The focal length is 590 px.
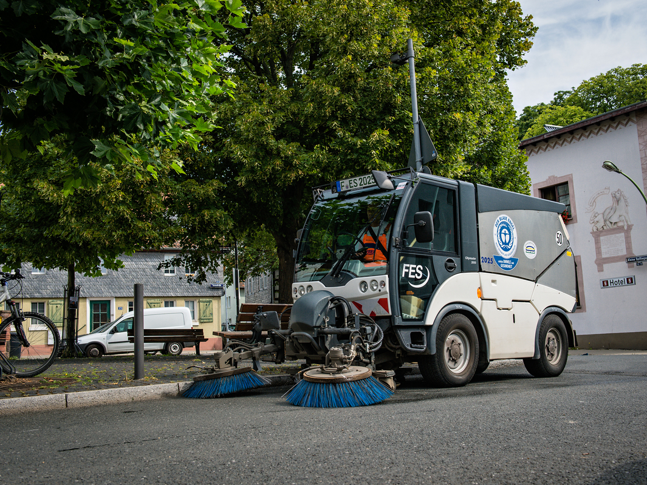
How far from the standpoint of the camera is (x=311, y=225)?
814cm

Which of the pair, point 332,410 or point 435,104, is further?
point 435,104

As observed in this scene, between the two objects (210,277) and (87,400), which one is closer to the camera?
(87,400)

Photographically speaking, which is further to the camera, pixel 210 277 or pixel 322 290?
pixel 210 277

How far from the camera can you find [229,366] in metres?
6.98

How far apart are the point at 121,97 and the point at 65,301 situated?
47.4 ft

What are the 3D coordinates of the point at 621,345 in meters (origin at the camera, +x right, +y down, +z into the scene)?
(10.99, 3.80, 21.61)

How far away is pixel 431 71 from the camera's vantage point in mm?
13951

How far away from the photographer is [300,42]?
1521cm

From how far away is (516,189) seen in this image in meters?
16.9

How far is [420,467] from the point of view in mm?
3177

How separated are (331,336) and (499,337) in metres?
2.66

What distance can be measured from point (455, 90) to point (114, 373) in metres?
9.85

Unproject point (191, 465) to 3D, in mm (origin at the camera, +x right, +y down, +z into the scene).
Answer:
(-749, 1265, 3361)

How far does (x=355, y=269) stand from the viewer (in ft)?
24.0

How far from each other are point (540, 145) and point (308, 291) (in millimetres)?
20729

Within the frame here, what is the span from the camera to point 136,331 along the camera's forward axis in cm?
839

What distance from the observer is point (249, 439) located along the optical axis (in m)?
4.08

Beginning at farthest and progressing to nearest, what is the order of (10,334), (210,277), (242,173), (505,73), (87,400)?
(210,277), (505,73), (242,173), (10,334), (87,400)

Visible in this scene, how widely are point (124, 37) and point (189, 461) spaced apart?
4436mm

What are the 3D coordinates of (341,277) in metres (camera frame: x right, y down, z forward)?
(0.23, 0.43, 7.36)

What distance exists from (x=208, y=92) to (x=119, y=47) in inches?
55.3

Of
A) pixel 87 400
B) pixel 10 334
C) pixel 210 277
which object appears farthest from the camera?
pixel 210 277
